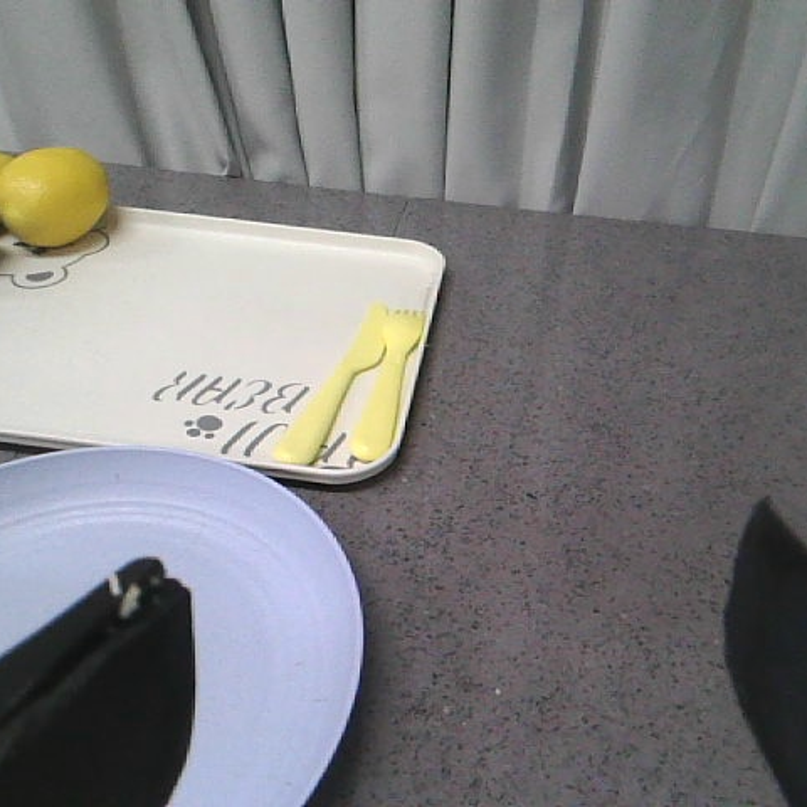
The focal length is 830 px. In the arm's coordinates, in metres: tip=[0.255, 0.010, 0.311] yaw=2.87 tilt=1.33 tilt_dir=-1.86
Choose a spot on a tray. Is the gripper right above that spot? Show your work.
Tray: pixel (185, 332)
Spot straight below the gripper: below the image
Offset right in the image ≈ -0.158 m
Offset up in the image ≈ 0.375 m
Image right, in the arm's axes = (cos(yaw), sin(yaw)) = (cos(2.87), sin(2.87)) = (-0.963, 0.268)
Image up, in the arm's axes = (-sin(yaw), cos(yaw)) = (-0.268, -0.963)
Move = offset right × image right + offset up × image up = -0.158 × (-0.963, 0.268) + 0.375 × (-0.268, -0.963) = (0.052, -0.403) m
New position = tip + move = (0.255, 0.010) + (0.052, -0.403) = (0.307, -0.393) m
Distance to move = √(0.052² + (-0.403)²) = 0.406 m
Lined up (within 0.02 m)? 0.406 ≥ 0.02, so no
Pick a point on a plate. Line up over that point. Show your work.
Plate: pixel (14, 538)
Spot straight below the gripper: below the image
Offset right in the image ≈ -0.188 m
Offset up in the image ≈ 0.190 m
Image right, in the arm's axes = (cos(yaw), sin(yaw)) = (cos(2.87), sin(2.87)) = (-0.963, 0.268)
Image up, in the arm's axes = (-sin(yaw), cos(yaw)) = (-0.268, -0.963)
Move = offset right × image right + offset up × image up = -0.188 × (-0.963, 0.268) + 0.190 × (-0.268, -0.963) = (0.130, -0.233) m
New position = tip + move = (0.255, 0.010) + (0.130, -0.233) = (0.385, -0.223) m
Distance to move = √(0.130² + (-0.233)²) = 0.267 m
Lined up to begin with (within 0.02 m)? 0.267 ≥ 0.02, so no
